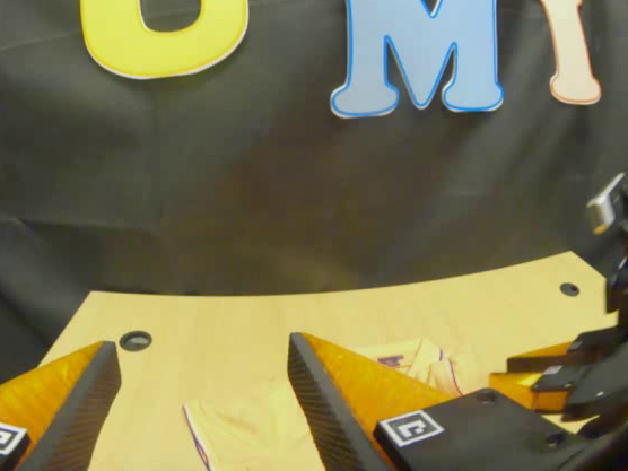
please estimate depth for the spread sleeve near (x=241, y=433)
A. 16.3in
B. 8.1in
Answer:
A
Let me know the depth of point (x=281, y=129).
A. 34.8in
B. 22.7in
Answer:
B
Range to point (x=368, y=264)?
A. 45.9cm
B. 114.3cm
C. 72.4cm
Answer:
C
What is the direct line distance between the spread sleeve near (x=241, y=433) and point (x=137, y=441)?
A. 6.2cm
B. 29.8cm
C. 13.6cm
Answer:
C
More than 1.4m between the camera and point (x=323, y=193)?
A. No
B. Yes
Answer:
A
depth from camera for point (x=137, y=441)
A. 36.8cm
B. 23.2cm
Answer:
A
